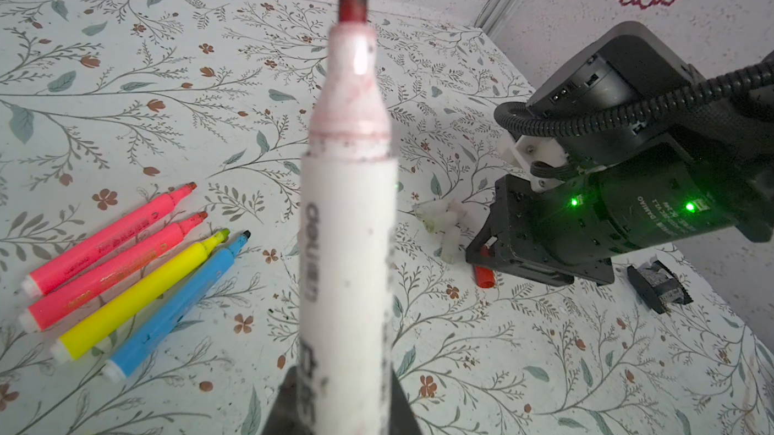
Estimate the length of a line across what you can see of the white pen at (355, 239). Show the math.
Physical size ≈ 1.4 cm
Opposite edges: (299, 238), (391, 241)
Size in the image = √((391 − 299)² + (241 − 238)²) = 92 px
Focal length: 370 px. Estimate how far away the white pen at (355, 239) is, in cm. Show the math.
Distance = focal length × physical size / size in the image = 370 × 1.4 / 92 = 5.6 cm
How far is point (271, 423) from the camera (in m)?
0.067
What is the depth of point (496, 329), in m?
0.339
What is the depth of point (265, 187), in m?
0.339
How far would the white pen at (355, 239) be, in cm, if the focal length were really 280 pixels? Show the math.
Distance = focal length × physical size / size in the image = 280 × 1.4 / 92 = 4.3 cm
